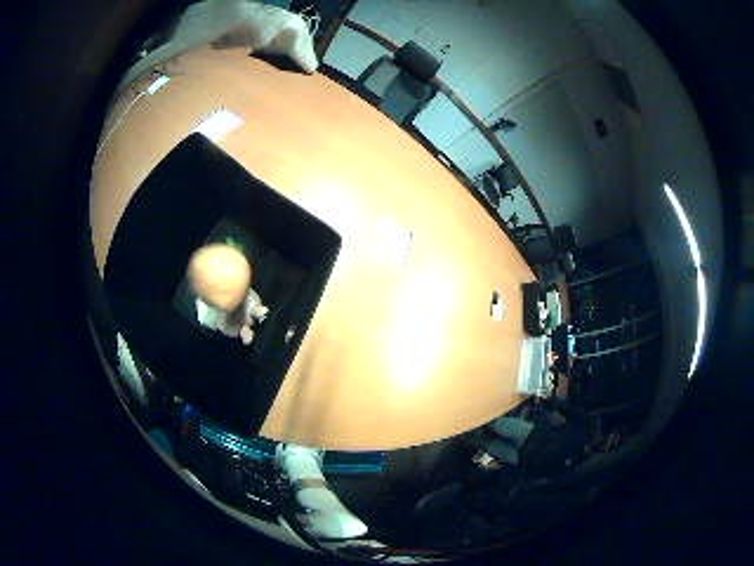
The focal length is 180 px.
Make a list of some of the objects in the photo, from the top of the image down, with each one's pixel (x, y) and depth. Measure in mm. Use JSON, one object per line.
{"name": "black office chair", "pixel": [498, 182], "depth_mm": 2456}
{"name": "small white card", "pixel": [498, 307], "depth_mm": 923}

